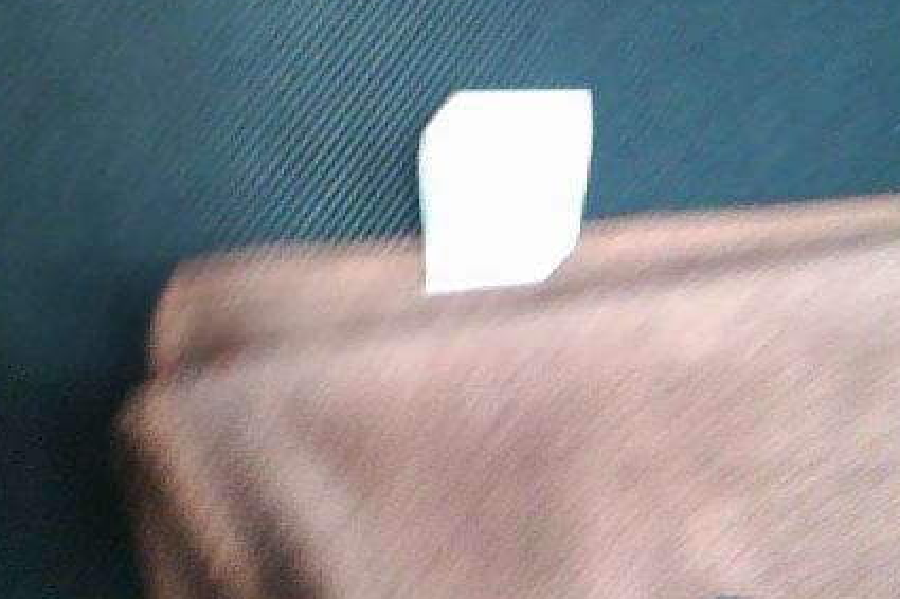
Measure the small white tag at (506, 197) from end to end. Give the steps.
Actual size ≈ 3.9 cm
Edge pixels: (506, 92), (506, 284)
Size in pixels = 284 - 92 = 192 px
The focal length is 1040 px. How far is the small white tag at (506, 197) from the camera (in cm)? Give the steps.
Depth = focal length * actual size / size in pixels = 1040 * 3.9 / 192 = 21.1 cm
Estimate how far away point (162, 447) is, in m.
0.166
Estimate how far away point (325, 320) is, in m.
0.183
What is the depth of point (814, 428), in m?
0.217
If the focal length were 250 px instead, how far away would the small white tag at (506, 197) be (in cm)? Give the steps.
Depth = focal length * actual size / size in pixels = 250 * 3.9 / 192 = 5.1 cm
